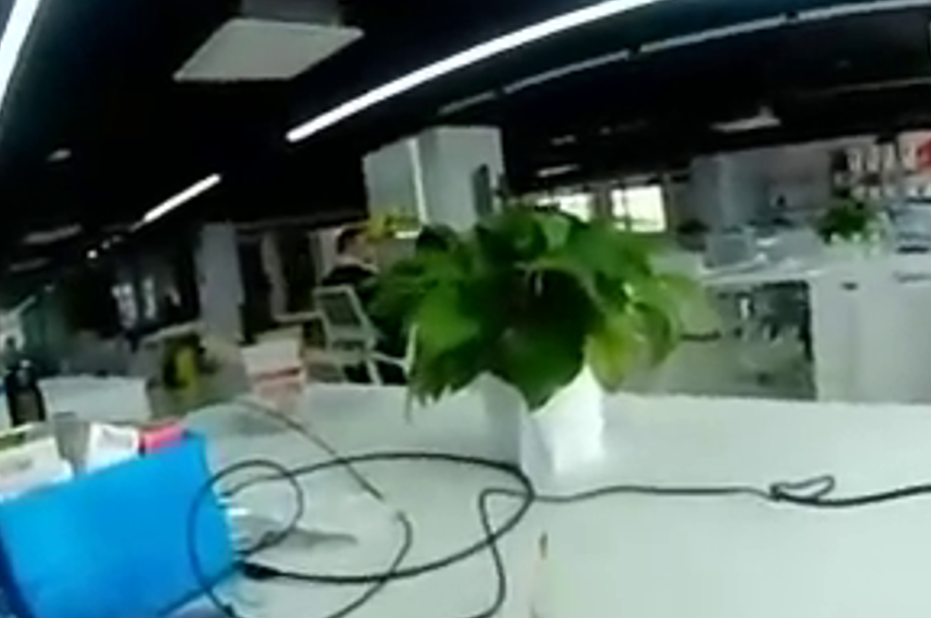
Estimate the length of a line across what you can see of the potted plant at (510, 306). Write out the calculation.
Real size ≈ 26.0 cm
Edge pixels: (420, 245), (619, 381)
Size in pixels = √((619 − 420)² + (381 − 245)²) = 241 px
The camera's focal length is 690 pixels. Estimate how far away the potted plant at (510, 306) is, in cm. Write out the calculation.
Distance from the camera = focal length × real size ÷ size in pixels = 690 × 26.0 ÷ 241 = 74.4 cm
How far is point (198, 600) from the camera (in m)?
0.535
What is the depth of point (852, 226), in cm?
347.4
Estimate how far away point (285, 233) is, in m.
5.623
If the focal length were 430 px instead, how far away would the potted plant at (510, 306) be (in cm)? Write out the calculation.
Distance from the camera = focal length × real size ÷ size in pixels = 430 × 26.0 ÷ 241 = 46.4 cm
